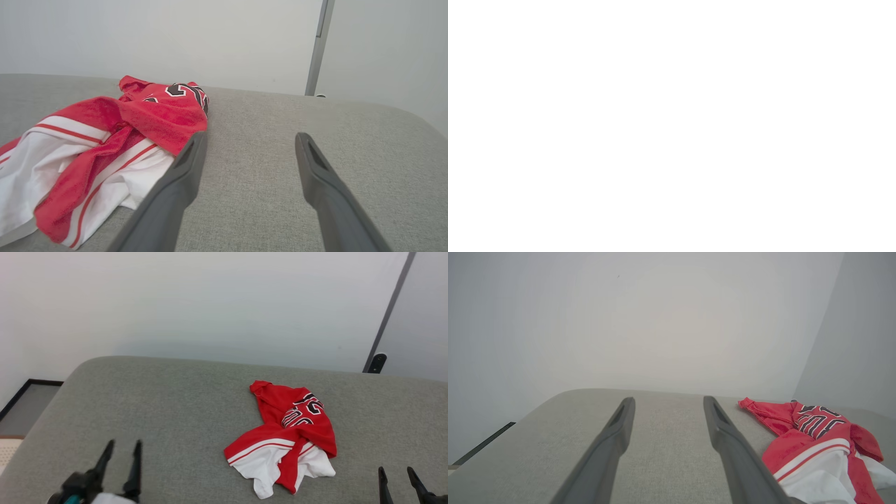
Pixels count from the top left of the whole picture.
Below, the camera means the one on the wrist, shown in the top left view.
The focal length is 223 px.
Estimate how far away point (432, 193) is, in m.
0.261
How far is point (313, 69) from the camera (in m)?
0.683
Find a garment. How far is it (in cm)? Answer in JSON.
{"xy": [93, 140], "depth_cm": 21.4}
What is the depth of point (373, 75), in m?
0.703
